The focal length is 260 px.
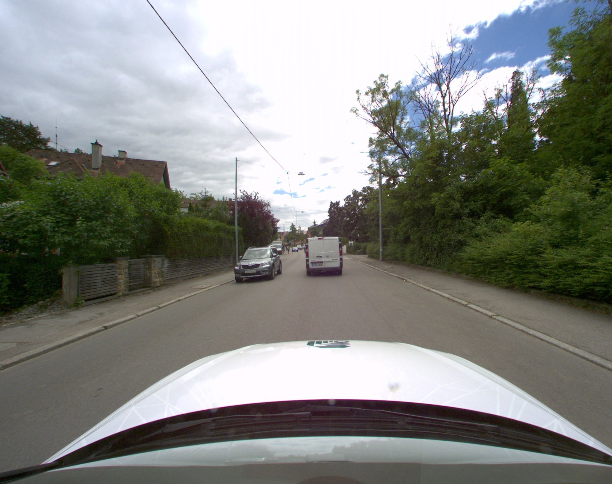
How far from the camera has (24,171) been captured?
17835 millimetres

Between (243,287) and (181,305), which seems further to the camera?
(243,287)

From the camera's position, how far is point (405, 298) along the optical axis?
277 inches

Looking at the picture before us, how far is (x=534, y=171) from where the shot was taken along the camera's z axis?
10.6m

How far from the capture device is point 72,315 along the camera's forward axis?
6536 millimetres

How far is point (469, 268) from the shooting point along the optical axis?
935 centimetres

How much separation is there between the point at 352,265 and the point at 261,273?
9.40 m

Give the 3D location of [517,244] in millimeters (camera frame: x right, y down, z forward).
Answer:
(5960, 68, 6839)

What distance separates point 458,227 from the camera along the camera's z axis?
10209 millimetres

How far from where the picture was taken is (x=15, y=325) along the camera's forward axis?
573cm

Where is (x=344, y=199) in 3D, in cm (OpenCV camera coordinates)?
(689, -715, 4430)

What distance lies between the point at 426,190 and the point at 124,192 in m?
12.7

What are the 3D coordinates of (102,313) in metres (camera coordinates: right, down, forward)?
(-4.84, 1.69, 6.62)

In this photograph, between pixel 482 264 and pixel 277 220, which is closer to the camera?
pixel 482 264

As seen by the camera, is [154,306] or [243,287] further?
[243,287]

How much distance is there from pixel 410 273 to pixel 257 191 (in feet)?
54.6

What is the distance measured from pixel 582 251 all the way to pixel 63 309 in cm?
1199

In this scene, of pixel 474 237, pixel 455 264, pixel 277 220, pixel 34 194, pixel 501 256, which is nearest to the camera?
pixel 501 256

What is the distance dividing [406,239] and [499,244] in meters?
10.8

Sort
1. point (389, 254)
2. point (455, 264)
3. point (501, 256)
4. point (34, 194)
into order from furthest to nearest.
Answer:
point (389, 254) → point (455, 264) → point (34, 194) → point (501, 256)

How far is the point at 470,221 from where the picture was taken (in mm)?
11064

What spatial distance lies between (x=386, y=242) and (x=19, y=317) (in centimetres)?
2175

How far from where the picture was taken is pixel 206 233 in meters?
14.9
